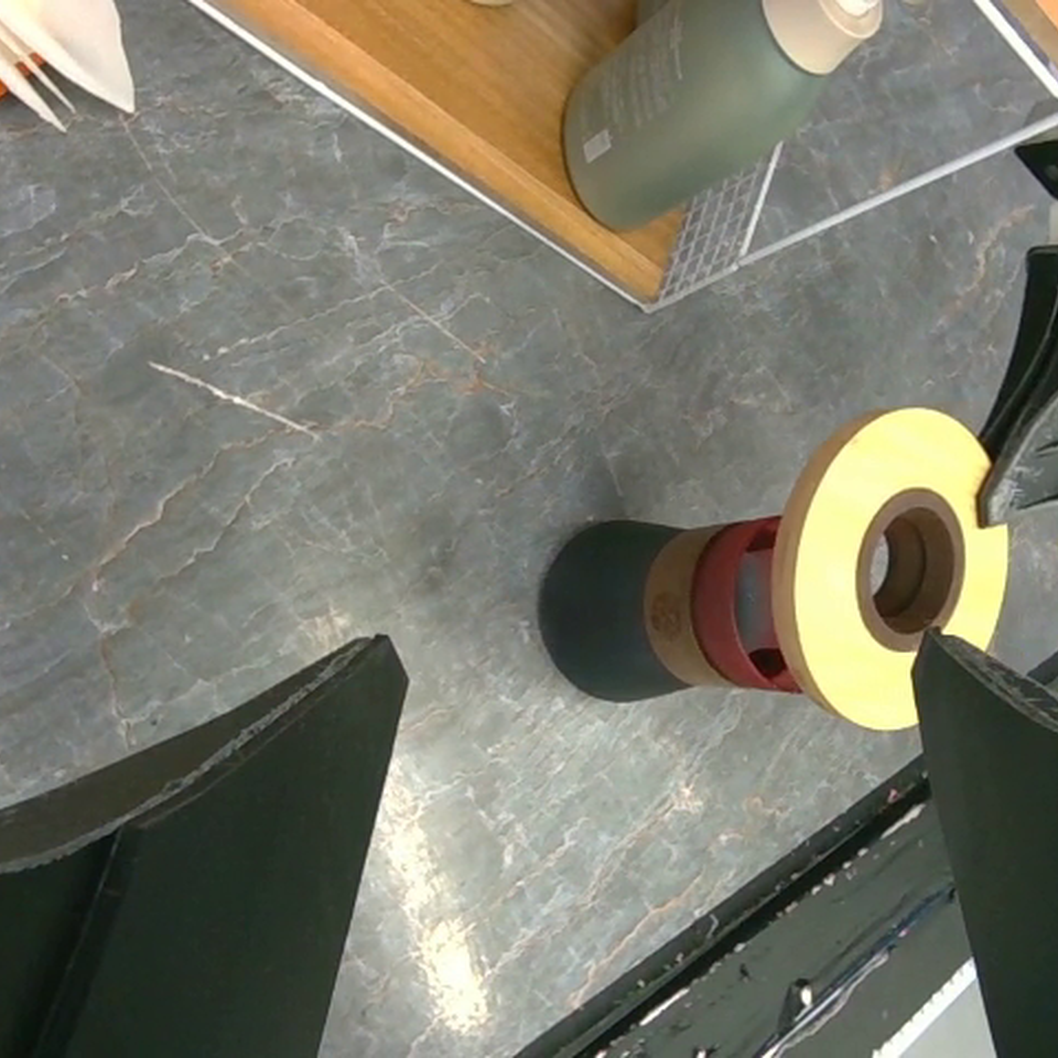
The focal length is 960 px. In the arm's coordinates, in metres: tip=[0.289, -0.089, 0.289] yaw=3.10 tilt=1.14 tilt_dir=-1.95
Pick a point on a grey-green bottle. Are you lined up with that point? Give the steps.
Grey-green bottle: at (708, 100)
Going straight down, the gripper lands at: (244, 667)
Offset right in the image ≈ 0.140 m
Offset up in the image ≈ 0.234 m
Image right, in the arm's axes = (cos(yaw), sin(yaw)) = (cos(3.10), sin(3.10)) = (-0.999, 0.042)
Image up, in the arm's axes = (-sin(yaw), cos(yaw)) = (-0.042, -0.999)
Move = offset right × image right + offset up × image up = 0.140 × (-0.999, 0.042) + 0.234 × (-0.042, -0.999) = (-0.150, -0.228) m
New position = tip + move = (0.289, -0.089) + (-0.150, -0.228) = (0.139, -0.317) m
Distance to move = √((-0.150)² + (-0.228)²) = 0.273 m
Lined up (within 0.02 m)? 0.273 ≥ 0.02, so no
